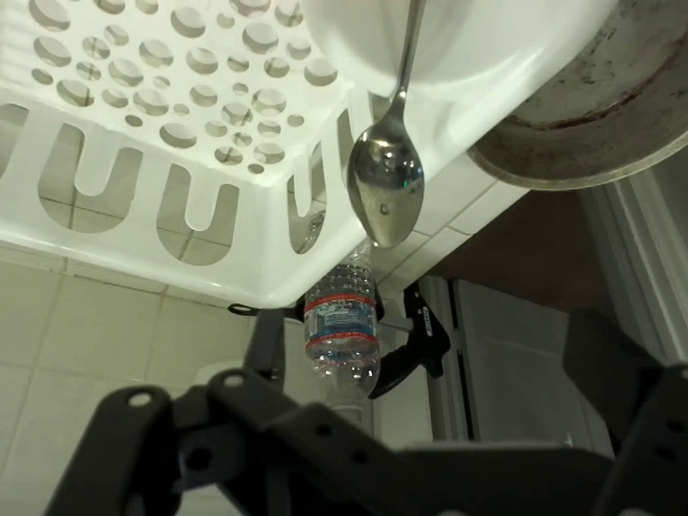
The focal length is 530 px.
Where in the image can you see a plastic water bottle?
(342, 329)

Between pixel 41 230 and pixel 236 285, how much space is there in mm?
137

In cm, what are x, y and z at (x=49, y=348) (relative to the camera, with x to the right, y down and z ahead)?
(-32.2, 9.9, 56.4)

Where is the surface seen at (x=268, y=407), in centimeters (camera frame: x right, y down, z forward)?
(-1.5, 3.0, 10.4)

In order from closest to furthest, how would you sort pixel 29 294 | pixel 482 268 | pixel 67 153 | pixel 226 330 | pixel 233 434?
pixel 233 434
pixel 67 153
pixel 29 294
pixel 226 330
pixel 482 268

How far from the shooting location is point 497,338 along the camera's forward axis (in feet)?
8.496

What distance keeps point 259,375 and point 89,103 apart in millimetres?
339

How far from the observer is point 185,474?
0.368ft

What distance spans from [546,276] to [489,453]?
265.5 centimetres

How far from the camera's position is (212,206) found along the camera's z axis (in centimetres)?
42.4

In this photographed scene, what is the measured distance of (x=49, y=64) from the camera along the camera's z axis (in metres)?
0.347

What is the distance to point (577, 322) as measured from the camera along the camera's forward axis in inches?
6.09

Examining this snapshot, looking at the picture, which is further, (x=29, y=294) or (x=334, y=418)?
(x=29, y=294)

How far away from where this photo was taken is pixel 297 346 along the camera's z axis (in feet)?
2.361

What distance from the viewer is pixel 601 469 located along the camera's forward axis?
9.2 cm

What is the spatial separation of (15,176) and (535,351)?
106.02 inches

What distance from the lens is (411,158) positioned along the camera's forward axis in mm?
244

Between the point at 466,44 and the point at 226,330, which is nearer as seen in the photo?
the point at 466,44
